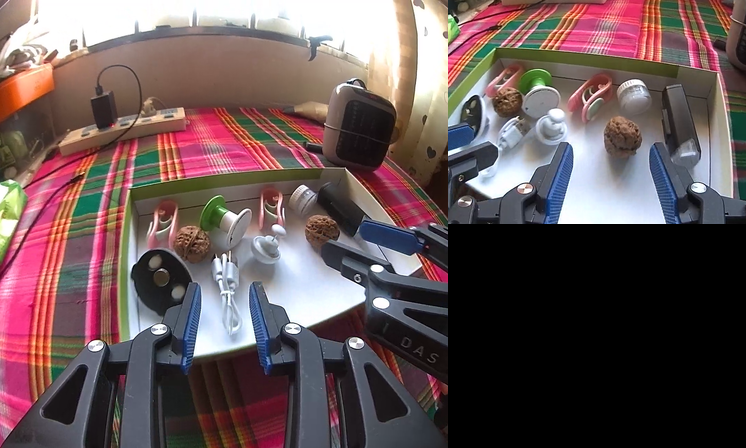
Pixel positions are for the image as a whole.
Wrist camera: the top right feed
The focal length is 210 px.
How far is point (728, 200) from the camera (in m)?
0.071
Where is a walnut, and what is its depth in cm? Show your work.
Location: (623, 136)
Endpoints: (622, 117), (622, 157)
Size in the image = 157 - 117 = 40 px
True size ≈ 2.9 cm
Distance from the camera = focal length · true size / size in the image = 210 · 2.9 / 40 = 15.2 cm
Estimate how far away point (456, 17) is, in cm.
41.6
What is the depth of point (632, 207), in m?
0.129
